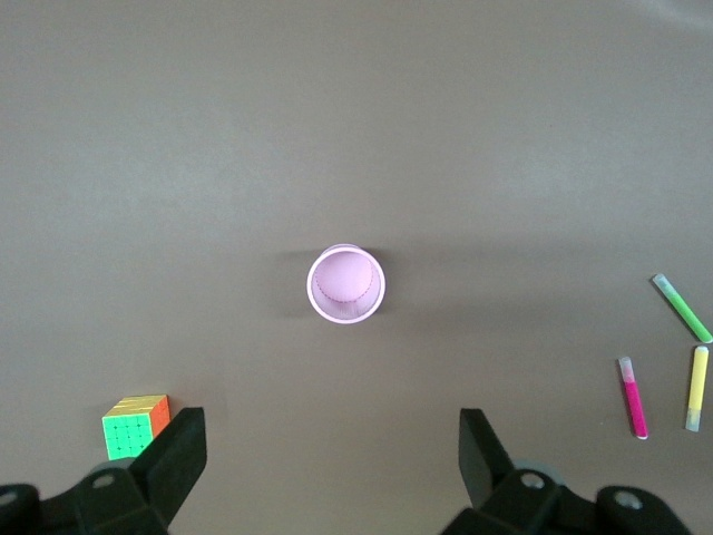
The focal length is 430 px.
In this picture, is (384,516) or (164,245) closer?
(164,245)

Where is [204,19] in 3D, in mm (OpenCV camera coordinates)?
(-195, -317, 537)

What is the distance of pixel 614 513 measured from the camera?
0.301 feet

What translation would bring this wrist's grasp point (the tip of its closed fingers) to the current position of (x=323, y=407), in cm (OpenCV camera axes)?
(-4.2, 13.2, 45.5)

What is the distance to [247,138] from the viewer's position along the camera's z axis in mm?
561

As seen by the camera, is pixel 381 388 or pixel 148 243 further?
pixel 381 388

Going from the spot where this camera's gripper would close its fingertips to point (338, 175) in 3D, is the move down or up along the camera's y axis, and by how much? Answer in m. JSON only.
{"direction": "up", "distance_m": 0.191}

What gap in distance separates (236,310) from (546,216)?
1.472 ft

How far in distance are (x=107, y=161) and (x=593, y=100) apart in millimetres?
650

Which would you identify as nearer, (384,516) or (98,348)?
(98,348)

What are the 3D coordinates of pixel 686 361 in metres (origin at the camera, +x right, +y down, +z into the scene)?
(0.494, 0.135, 0.646)

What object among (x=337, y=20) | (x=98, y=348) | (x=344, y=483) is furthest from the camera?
(x=344, y=483)

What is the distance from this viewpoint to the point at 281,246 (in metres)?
0.584

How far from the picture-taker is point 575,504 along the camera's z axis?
0.104 meters

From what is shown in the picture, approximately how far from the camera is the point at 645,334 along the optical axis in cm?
63.6

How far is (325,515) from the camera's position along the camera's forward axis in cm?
64.5

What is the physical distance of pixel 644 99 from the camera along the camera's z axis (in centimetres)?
58.5

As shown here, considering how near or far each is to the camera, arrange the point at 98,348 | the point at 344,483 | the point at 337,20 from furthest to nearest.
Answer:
the point at 344,483 > the point at 98,348 > the point at 337,20

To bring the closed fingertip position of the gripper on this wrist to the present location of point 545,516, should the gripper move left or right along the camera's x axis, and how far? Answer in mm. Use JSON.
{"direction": "right", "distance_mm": 51}

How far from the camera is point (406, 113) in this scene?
56.9 cm

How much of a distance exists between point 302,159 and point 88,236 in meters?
0.301

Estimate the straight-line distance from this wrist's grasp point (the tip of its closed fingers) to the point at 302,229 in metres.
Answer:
0.440

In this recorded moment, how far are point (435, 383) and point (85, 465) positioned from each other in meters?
0.513

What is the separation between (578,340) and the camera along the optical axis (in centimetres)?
63.1

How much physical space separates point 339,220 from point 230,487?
42.1 centimetres

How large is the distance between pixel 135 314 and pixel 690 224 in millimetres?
791

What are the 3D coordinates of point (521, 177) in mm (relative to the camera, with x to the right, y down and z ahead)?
(223, -130, 590)
